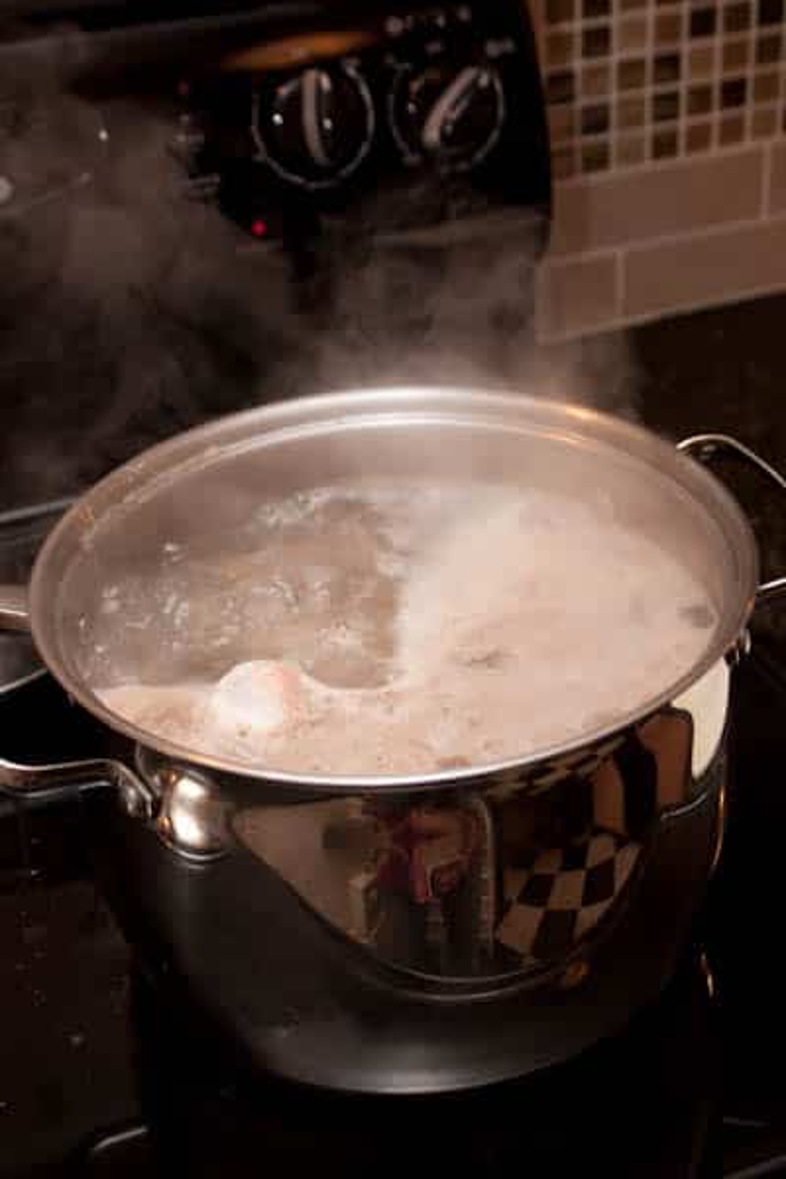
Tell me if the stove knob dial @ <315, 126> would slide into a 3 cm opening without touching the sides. No.
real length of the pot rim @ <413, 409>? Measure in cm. 25.1
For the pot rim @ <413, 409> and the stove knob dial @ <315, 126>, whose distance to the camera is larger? stove knob dial
